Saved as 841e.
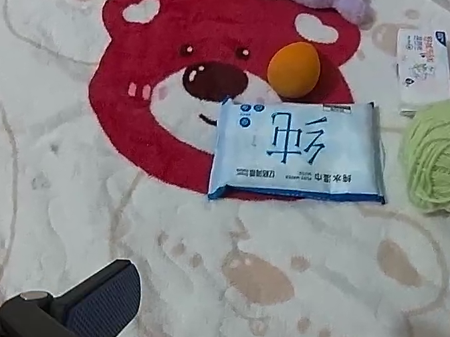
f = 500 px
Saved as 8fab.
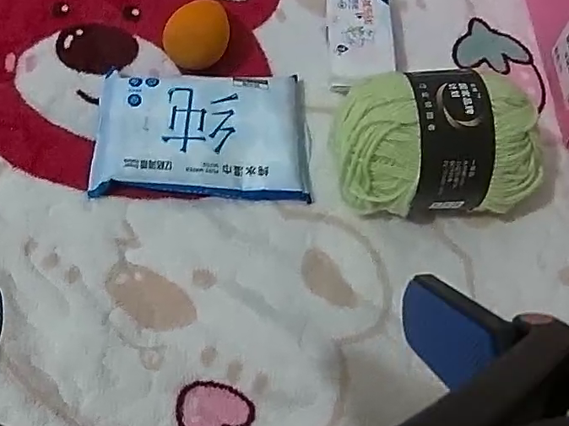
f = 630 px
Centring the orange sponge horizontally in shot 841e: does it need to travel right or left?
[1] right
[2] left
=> 2
